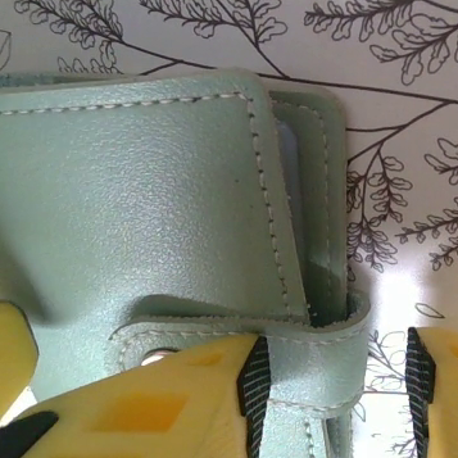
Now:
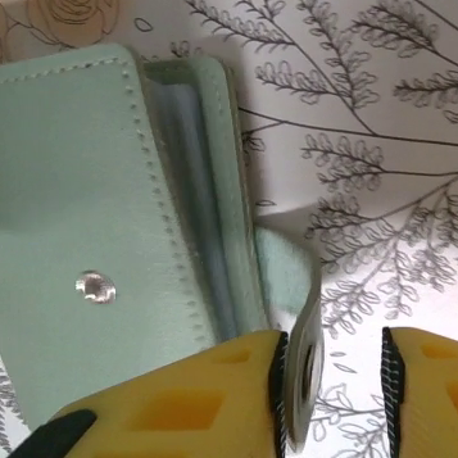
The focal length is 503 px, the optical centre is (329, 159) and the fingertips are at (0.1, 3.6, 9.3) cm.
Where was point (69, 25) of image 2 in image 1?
out of view
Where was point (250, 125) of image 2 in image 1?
[142, 66]
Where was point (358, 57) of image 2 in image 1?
out of view
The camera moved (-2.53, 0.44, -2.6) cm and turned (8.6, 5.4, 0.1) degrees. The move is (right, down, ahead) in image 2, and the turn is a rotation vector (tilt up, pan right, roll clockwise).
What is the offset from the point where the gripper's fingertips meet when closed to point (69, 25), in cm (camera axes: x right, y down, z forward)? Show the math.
Same point in image 1: out of view, so can't triangulate
Depth ≈ 12.1 cm
Right of the camera = (x - centre x) × depth / focal length = (69 - 329) × 12.1 / 503 = -6.3 cm
Down from the camera = (y - centre y) × depth / focal length = (25 - 159) × 12.1 / 503 = -3.2 cm
From the fingertips = (right, down, depth) - fingertips = (-6.3, -3.2, 12.1) - (0.1, 3.6, 9.3) = (-6.4, -6.8, 2.8) cm
If I closed now, would that point be between the fingertips? no
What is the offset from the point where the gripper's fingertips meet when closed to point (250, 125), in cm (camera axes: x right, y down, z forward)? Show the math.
Same point in image 1: (142, 66)
Lens distortion: small
Corrected for the turn = (142, 66) rotated by (-8.6, -5.4, -0.1) degrees = (89, 141)
Parallax in x = 89 - 250 = -161 px
Pixels from centre = 89 - 329 = -240 px
Depth = (focal length × move right - pixels from centre × move ahead) / parallax = (503 × (-2.53) - (-240) × (-2.6)) / (-161) = (-1272.59 - 624) / (-161) = -1896.59 / (-161) = 11.8 cm
Right of the camera = (x - centre x) × depth / focal length = (250 - 329) × 11.8 / 503 = -1.9 cm
Down from the camera = (y - centre y) × depth / focal length = (125 - 159) × 11.8 / 503 = -0.8 cm
From the fingertips = (right, down, depth) - fingertips = (-1.9, -0.8, 11.8) - (0.1, 3.6, 9.3) = (-2.0, -4.4, 2.5) cm
If I closed now, would that point be between the fingertips? no
